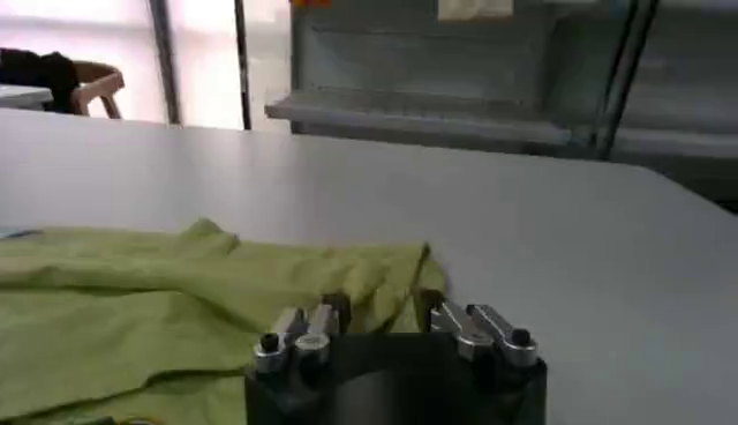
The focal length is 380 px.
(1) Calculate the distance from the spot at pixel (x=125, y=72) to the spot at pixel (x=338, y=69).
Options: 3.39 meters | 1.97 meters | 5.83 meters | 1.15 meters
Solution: 1.15 meters
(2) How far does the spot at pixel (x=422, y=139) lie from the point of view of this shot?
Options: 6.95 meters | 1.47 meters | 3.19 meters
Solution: 1.47 meters
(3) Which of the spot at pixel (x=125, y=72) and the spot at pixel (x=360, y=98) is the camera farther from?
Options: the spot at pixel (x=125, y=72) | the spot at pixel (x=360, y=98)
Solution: the spot at pixel (x=125, y=72)
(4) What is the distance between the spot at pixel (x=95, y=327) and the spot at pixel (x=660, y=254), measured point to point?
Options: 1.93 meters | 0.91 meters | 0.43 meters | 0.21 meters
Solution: 0.43 meters
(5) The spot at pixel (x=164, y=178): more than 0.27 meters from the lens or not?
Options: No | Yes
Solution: Yes
